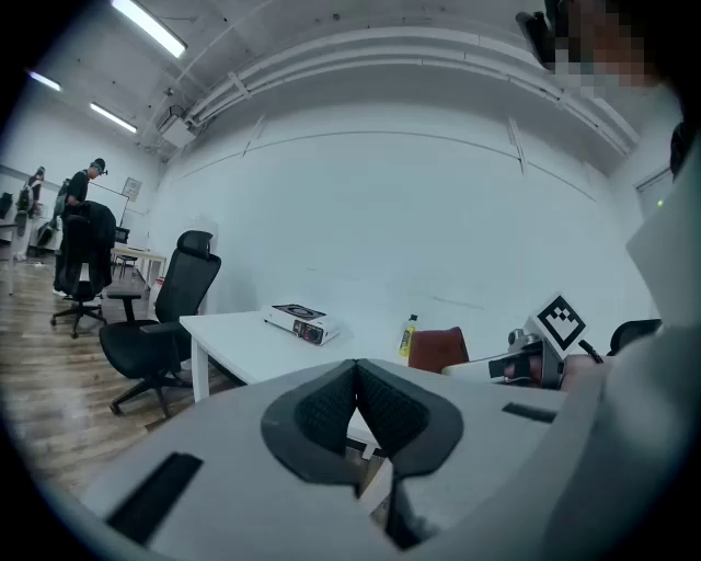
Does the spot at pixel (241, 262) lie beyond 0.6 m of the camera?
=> Yes.
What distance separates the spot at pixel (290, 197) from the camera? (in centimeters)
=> Roughly 108.6 cm from the viewpoint.
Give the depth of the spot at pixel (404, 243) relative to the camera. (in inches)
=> The depth is 33.7 in.
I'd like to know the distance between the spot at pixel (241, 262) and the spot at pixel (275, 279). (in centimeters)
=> Estimated: 39.6 cm.
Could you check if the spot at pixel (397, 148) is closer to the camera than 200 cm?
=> Yes.
